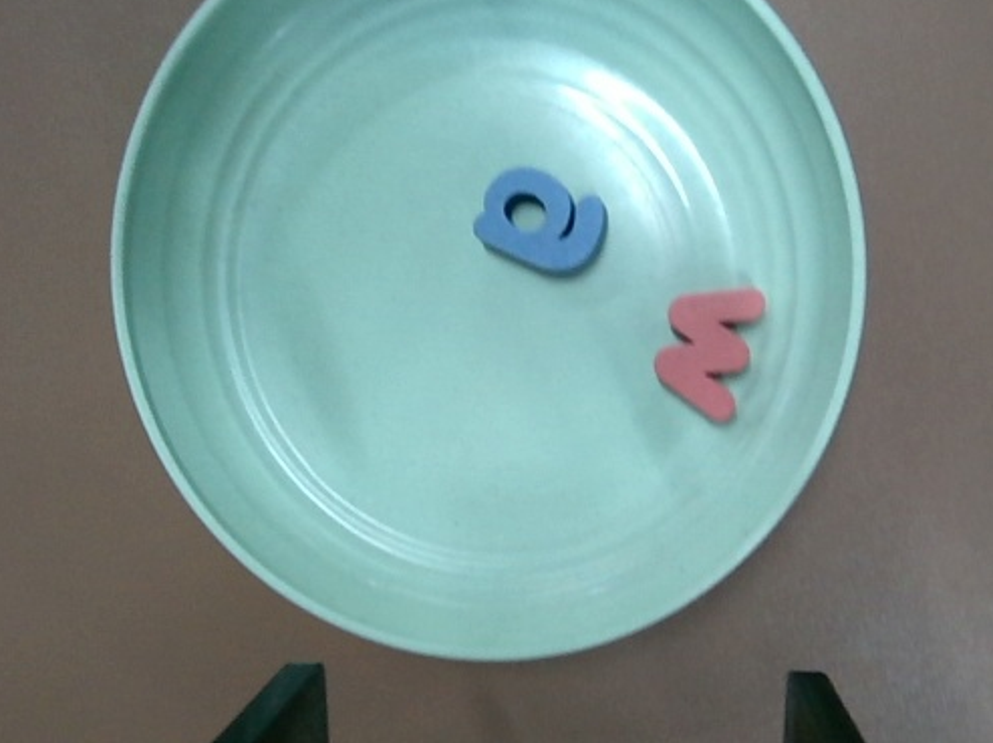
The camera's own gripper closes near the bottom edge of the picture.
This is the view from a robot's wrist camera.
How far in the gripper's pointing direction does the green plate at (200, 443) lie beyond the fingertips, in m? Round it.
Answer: roughly 0.06 meters
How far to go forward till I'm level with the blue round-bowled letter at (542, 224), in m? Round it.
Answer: roughly 0.06 meters
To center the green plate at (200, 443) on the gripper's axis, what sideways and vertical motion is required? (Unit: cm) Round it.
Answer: 11 centimeters to the left / 5 centimeters up
